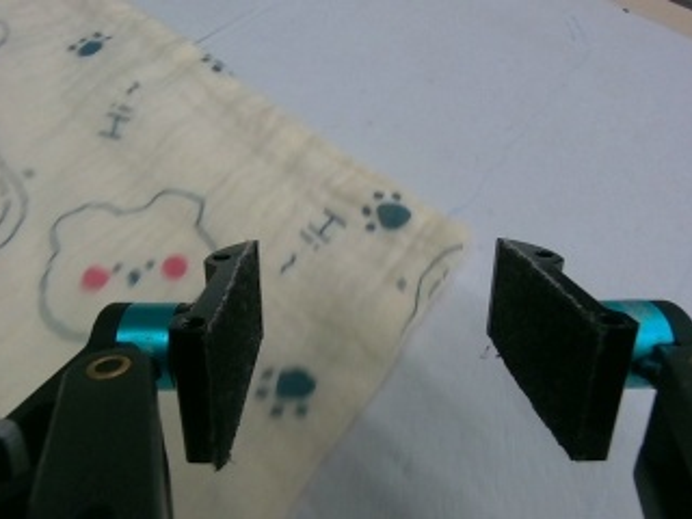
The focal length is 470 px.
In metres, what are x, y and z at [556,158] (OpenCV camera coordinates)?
(0.080, -0.038, 0.182)

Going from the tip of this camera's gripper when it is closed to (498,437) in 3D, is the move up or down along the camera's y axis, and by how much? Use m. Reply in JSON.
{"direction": "down", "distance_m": 0.041}

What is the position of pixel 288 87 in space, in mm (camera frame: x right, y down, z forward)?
(-23, -70, 189)

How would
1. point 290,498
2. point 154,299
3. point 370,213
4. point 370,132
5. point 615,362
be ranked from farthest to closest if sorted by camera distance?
point 370,132, point 370,213, point 154,299, point 290,498, point 615,362

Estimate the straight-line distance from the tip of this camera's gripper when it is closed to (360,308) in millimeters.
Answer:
30

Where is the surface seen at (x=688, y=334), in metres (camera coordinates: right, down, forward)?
(0.053, 0.012, 0.075)

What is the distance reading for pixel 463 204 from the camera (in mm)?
166

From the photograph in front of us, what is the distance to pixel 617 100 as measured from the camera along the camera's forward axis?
20.4 centimetres

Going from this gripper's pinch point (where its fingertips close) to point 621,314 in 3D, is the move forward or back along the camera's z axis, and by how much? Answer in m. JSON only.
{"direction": "back", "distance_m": 0.040}

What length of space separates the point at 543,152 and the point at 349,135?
0.075m

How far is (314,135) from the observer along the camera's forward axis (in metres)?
0.177

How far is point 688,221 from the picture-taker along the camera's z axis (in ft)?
0.563

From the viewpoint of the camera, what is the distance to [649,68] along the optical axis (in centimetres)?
21.9

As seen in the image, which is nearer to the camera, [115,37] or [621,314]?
[621,314]

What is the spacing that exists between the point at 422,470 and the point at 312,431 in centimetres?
2.9

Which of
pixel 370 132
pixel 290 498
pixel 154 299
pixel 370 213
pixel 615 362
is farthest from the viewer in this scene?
pixel 370 132

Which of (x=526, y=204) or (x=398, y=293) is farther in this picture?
(x=526, y=204)

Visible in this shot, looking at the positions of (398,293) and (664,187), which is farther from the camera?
(664,187)

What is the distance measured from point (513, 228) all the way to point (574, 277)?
0.025 meters

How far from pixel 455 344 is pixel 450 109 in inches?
4.00

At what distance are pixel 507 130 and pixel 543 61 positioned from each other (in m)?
0.053

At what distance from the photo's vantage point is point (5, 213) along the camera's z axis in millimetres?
146

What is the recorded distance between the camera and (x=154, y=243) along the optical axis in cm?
14.5

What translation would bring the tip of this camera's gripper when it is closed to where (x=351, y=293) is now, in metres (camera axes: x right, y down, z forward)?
(-0.003, 0.004, 0.031)

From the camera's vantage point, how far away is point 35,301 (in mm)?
131

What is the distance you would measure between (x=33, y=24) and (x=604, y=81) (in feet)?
0.822

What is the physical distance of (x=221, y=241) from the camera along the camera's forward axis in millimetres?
148
